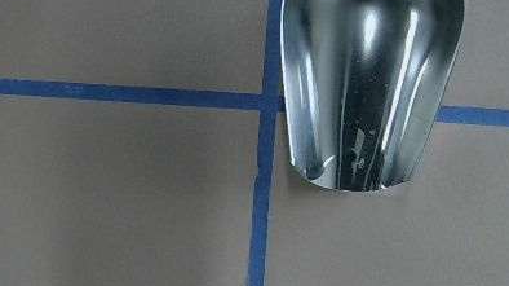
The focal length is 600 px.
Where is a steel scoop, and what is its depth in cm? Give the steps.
Position in the image: (372, 80)
Opposite edges: (282, 12), (464, 12)
Span in the image = 464 - 282 = 182 px
Actual span: about 9.5 cm
Distance from the camera = focal length * actual span / span in the image = 600 * 9.5 / 182 = 31.3 cm
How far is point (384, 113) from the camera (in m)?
0.329
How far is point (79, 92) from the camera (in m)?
0.373
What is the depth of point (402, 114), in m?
0.327
